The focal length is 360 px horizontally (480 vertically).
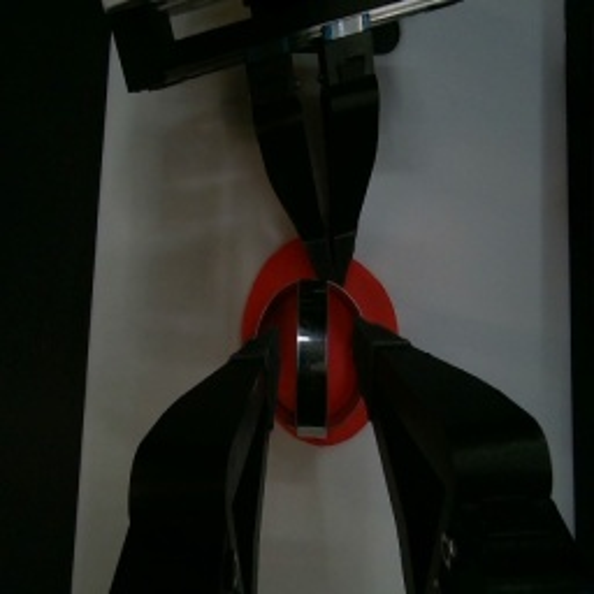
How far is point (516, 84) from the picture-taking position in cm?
23.4

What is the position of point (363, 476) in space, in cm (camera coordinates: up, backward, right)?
(-7.9, -21.2, 4.0)

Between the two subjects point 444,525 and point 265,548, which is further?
point 265,548

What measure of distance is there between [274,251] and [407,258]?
3.22 inches

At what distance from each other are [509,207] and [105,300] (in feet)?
0.852

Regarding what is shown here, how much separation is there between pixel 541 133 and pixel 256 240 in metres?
0.189

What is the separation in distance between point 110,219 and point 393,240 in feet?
0.605

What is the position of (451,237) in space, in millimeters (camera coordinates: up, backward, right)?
(28, -225, 97)

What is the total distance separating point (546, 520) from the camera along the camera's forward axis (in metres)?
0.068

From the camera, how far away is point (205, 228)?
0.768 ft

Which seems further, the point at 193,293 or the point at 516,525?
the point at 193,293

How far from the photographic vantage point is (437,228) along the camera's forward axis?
226 mm

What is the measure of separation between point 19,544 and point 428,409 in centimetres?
25.5

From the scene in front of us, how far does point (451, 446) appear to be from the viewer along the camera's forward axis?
71 millimetres

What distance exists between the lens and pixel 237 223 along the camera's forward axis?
0.233 meters

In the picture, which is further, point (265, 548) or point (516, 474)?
point (265, 548)

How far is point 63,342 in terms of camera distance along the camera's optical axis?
0.757 feet

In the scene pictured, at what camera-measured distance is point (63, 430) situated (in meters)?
0.225

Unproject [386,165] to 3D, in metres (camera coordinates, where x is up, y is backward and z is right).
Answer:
(0.063, -0.232, 0.059)

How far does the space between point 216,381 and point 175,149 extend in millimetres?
179

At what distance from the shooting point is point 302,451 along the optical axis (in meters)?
0.215
